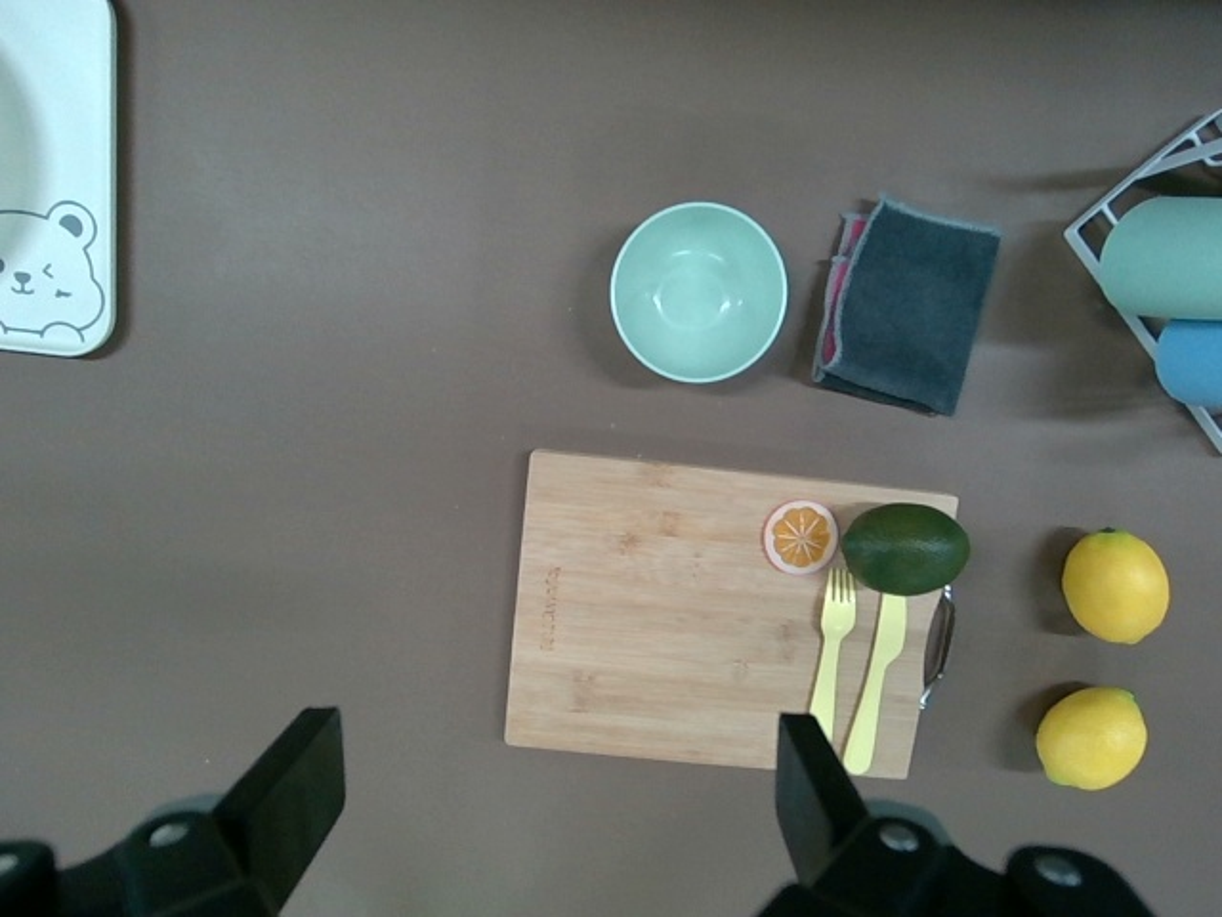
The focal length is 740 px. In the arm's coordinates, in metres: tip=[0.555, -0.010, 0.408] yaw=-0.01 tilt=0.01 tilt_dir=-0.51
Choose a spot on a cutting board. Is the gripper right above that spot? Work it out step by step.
Cutting board: at (669, 602)
Spot straight below the gripper: (593, 477)
Offset right in the image ≈ 0.057 m
Offset up in the image ≈ -0.099 m
Image right, in the arm's axes = (cos(yaw), sin(yaw)) = (cos(-0.01), sin(-0.01)) = (1.000, -0.010)
Image up, in the arm's axes = (-sin(yaw), cos(yaw)) = (0.010, 1.000)
Move = offset right * image right + offset up * image up = 0.057 * (1.000, -0.010) + (-0.099) * (0.010, 1.000) = (0.056, -0.100) m
Target = tip + move = (0.555, -0.010) + (0.056, -0.100) = (0.611, -0.110) m
Distance to move = sqrt(0.056^2 + (-0.100)^2) = 0.115 m
Lined up (within 0.02 m)? 0.115 >= 0.02, so no
